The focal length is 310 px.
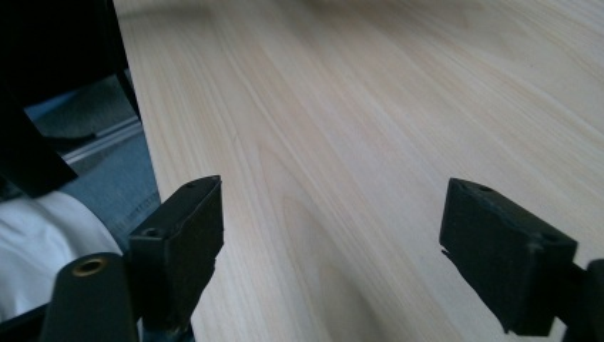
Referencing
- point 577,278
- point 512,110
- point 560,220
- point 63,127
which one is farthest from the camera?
point 63,127

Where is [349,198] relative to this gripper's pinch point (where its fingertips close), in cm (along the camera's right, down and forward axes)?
(1.7, 0.9, 5.5)

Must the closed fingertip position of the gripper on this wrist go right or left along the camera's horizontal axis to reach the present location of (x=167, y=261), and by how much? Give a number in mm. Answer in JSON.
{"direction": "left", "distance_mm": 37}

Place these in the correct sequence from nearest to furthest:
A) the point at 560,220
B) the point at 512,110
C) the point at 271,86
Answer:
the point at 560,220, the point at 512,110, the point at 271,86

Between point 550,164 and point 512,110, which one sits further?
point 512,110

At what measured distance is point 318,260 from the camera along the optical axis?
154 millimetres

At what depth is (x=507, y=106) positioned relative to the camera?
0.178 meters

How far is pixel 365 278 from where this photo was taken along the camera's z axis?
0.477 feet

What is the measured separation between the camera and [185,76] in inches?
9.78

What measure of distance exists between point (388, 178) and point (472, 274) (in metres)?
0.091

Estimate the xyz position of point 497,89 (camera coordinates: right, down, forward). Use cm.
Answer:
(11.8, -4.9, 18.6)

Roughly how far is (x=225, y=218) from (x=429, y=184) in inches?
4.45

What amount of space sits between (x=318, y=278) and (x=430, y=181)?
0.254 ft

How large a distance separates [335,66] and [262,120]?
0.217 feet

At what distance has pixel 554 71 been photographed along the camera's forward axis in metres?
0.184

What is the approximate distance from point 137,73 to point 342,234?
0.736 ft

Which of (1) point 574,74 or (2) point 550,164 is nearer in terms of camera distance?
(2) point 550,164

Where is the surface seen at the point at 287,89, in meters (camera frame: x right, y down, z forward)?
(-0.010, -0.058, 0.219)

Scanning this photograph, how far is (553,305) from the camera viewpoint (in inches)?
2.56

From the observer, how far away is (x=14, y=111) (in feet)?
1.106

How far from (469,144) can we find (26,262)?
321 millimetres

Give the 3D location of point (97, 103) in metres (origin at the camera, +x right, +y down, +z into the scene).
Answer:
(-0.853, -0.283, 1.287)

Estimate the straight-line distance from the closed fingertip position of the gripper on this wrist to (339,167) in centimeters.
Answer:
6.8

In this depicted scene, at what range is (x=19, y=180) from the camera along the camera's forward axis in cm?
37.0

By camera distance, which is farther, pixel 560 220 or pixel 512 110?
pixel 512 110

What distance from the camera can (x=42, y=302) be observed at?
8.62 inches

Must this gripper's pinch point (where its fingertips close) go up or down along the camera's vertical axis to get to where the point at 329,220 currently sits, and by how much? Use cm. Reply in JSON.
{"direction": "down", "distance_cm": 1.9}
